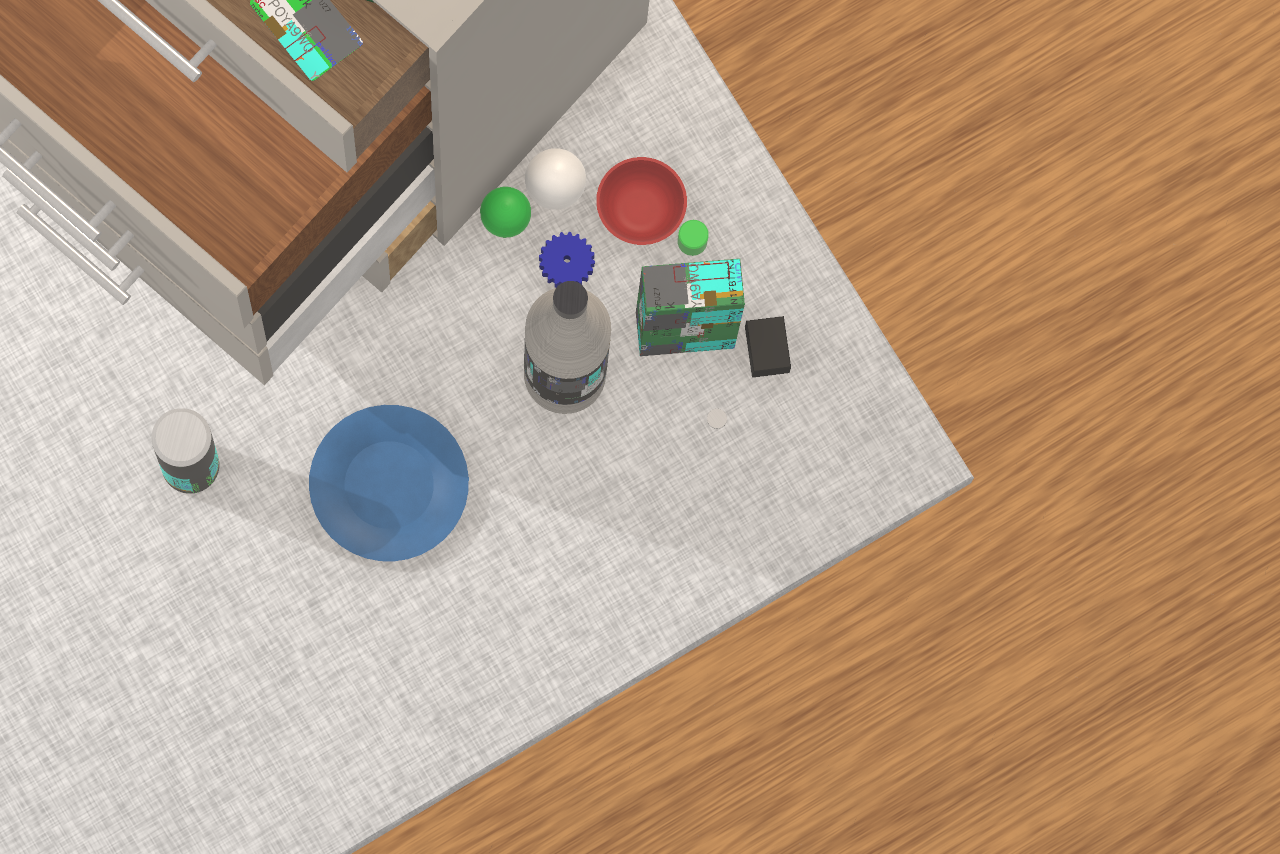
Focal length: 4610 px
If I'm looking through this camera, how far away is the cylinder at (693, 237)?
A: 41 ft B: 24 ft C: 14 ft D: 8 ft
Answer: C
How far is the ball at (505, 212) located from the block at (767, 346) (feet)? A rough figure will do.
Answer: 1 ft
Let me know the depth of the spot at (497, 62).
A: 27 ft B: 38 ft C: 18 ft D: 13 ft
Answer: D
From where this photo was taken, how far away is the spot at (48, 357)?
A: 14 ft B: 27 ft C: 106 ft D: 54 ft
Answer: A
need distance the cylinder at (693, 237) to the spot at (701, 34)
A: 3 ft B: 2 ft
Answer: A
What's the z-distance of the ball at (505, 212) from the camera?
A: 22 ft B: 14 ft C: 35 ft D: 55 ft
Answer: B
